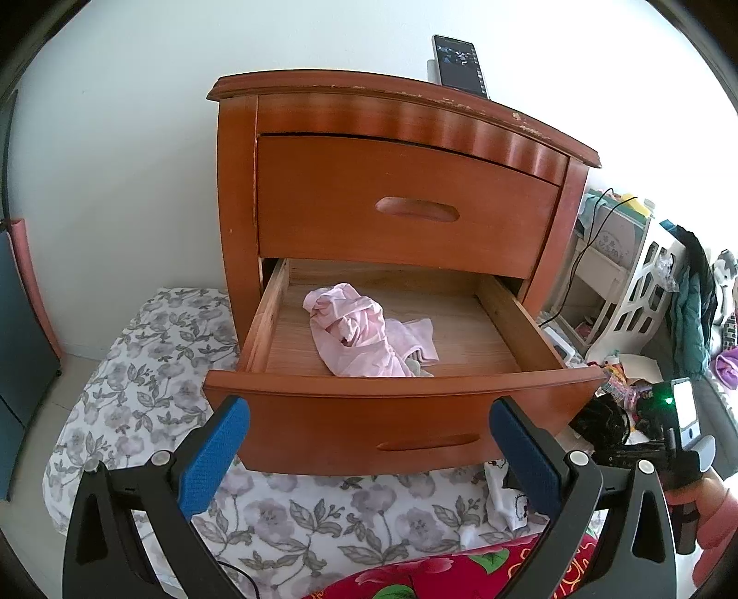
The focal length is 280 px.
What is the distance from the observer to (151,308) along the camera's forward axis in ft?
2.031

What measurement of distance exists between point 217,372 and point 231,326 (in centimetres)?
48.0

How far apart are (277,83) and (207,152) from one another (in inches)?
19.27

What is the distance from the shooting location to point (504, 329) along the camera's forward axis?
1.349 feet

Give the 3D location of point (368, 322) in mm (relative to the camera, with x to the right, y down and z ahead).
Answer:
(0, 7, 321)

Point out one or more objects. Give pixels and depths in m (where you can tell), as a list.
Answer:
- wooden nightstand (406,184): 0.285 m
- phone (459,65)

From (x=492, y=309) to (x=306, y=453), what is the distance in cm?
36.9

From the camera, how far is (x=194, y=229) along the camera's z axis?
2.072 feet

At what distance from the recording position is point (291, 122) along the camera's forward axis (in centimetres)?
23.2

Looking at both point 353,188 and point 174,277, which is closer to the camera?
point 353,188

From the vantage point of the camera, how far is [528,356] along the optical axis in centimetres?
34.7

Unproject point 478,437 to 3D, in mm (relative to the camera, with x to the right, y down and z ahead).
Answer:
(107, 118, 243)

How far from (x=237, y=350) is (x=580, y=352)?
3.071 ft

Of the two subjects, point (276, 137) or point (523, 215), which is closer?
point (276, 137)

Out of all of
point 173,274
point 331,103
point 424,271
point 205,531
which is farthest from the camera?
point 173,274

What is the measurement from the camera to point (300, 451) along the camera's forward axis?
0.226 meters

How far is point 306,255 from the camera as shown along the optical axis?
327 mm

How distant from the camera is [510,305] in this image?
1.305 feet
